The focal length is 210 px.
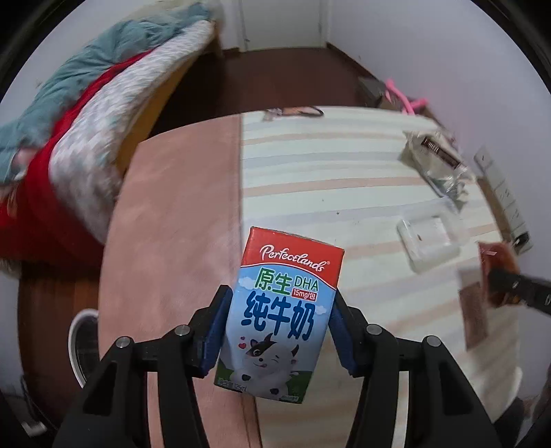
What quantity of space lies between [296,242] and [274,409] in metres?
0.160

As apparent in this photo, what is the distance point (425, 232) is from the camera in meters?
0.208

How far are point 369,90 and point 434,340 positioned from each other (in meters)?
1.331

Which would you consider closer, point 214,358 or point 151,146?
point 214,358

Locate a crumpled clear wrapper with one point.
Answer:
(437, 162)

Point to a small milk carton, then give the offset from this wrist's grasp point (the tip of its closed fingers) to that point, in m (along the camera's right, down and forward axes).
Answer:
(282,309), offset (0.003, 0.001, -0.036)

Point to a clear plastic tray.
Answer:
[427,241]

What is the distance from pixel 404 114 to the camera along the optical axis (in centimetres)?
31.2

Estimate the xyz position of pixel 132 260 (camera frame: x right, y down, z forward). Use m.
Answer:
(-0.177, 0.031, 0.211)

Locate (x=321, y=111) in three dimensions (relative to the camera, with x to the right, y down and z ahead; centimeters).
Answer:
(7.3, -20.7, 30.7)

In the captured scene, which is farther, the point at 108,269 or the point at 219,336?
the point at 108,269

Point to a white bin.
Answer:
(80, 344)

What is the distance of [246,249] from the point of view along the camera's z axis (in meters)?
0.103

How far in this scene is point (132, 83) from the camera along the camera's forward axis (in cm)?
38.8

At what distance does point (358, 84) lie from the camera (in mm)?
1026

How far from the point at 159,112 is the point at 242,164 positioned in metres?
0.584

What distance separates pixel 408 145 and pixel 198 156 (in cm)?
29.6

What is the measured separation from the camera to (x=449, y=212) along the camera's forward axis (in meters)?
0.218

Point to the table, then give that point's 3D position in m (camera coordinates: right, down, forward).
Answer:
[344, 179], at (0.081, -0.066, 0.243)

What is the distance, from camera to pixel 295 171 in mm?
250

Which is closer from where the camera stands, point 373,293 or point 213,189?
point 373,293

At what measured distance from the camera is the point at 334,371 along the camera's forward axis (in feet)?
0.514
